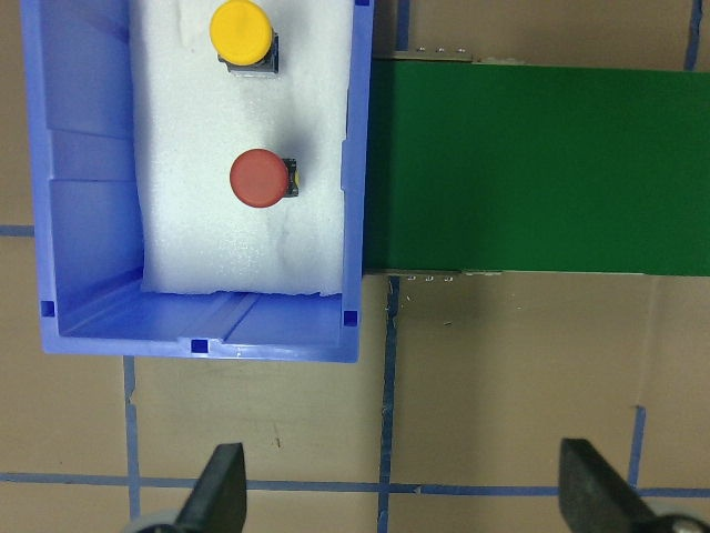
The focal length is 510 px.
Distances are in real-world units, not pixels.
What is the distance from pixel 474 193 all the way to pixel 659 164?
5.28 inches

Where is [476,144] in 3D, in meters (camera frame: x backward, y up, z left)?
(-0.363, 0.085, -0.083)

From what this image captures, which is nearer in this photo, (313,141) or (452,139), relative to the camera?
(452,139)

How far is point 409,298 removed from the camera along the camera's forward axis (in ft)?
1.499

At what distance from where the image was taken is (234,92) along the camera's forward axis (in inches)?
15.19

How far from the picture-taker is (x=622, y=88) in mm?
357

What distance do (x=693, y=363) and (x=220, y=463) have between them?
0.488 metres

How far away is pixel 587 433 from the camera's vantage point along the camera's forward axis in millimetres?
482

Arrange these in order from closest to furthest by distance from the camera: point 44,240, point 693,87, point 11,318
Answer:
point 44,240
point 693,87
point 11,318

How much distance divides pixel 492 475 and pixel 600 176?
294 millimetres

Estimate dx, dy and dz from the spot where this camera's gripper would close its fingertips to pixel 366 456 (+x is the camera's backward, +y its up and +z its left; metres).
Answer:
(-0.322, -0.121, 0.005)

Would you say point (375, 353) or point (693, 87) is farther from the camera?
point (375, 353)

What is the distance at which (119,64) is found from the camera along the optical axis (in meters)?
0.377

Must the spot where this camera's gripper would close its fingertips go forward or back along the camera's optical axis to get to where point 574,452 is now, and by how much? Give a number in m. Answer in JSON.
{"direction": "back", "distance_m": 0.026}

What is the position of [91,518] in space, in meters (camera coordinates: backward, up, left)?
(-0.491, -0.243, 0.258)

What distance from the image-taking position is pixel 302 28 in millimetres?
380

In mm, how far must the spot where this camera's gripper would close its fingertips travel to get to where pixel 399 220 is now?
230

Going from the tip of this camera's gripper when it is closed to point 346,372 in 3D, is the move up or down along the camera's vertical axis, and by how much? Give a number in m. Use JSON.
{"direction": "down", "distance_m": 0.039}

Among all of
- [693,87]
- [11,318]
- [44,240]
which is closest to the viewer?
[44,240]

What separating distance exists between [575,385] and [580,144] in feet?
0.752

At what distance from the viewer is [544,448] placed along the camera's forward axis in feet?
1.589

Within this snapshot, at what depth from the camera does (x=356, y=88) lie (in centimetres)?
30.3

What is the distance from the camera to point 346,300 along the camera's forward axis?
1.039 feet

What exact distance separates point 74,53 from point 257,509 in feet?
1.353

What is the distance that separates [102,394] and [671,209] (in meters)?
0.499

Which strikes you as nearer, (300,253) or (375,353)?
(300,253)

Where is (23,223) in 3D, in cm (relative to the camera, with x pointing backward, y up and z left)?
(-44.1, 3.6, 29.0)
